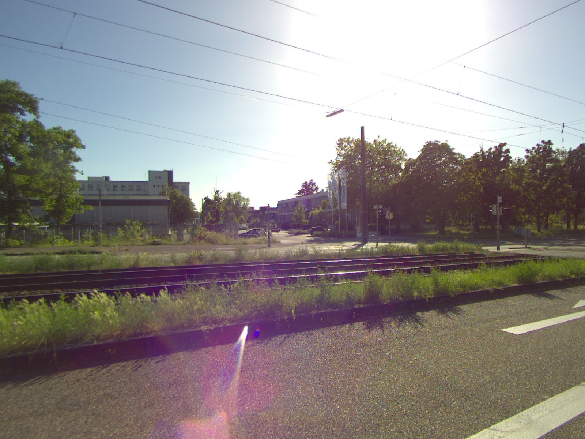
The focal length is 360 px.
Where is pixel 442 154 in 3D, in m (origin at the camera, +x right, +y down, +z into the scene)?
(19.92, -8.32, 47.75)

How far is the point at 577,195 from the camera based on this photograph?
5937cm

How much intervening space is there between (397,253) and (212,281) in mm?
10904

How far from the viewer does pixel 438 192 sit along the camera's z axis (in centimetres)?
4489

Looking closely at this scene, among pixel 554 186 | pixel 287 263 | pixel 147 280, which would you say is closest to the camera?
pixel 147 280

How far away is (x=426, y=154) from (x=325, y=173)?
16438mm

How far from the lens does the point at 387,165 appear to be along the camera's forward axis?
61.4 m

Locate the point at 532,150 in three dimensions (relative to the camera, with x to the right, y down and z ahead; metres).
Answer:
(36.16, -10.01, 54.03)

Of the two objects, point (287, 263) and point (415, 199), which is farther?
point (415, 199)

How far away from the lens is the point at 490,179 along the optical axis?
45.9m

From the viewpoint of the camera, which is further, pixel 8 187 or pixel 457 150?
pixel 457 150

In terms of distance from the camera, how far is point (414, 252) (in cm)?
1769

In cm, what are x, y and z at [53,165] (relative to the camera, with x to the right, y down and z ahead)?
(-1563, -341, 2366)

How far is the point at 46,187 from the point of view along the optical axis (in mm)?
24170

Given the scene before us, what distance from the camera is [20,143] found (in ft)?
84.8

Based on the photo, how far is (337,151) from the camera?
66.9 metres

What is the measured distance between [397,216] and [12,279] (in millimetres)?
54228

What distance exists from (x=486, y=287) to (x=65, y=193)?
25.2 metres

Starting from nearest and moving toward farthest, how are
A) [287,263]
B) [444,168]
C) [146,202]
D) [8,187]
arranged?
[287,263] < [8,187] < [146,202] < [444,168]

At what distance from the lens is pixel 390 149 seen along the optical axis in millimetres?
62954

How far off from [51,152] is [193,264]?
1687cm

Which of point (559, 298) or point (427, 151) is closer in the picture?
point (559, 298)

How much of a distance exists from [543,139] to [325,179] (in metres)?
32.4
